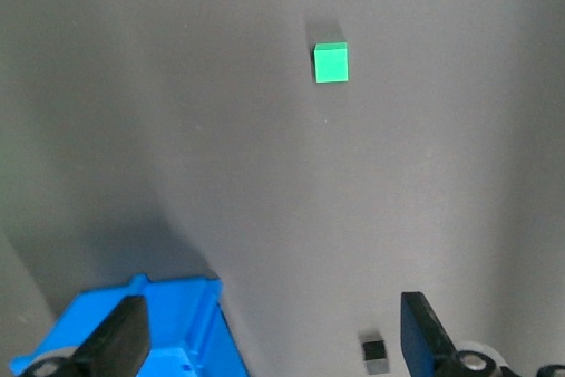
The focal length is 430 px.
Do you know how far the fingertips are from the green cube located at column 330, row 54? Round it. Answer: 34 centimeters
